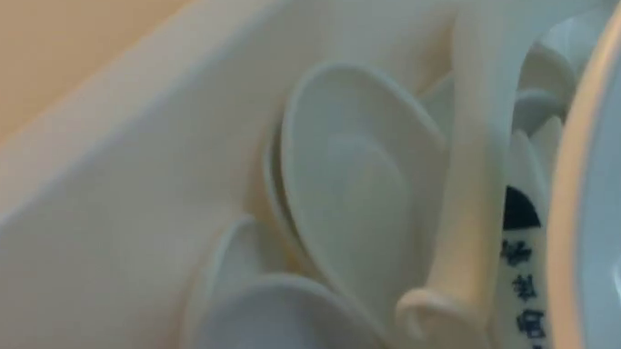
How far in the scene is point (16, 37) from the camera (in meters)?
0.325

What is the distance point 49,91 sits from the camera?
1.018 ft

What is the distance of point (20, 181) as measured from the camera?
200 millimetres

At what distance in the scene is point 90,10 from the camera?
1.097 feet

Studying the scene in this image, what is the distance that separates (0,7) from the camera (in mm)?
334

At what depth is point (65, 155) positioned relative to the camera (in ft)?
0.673
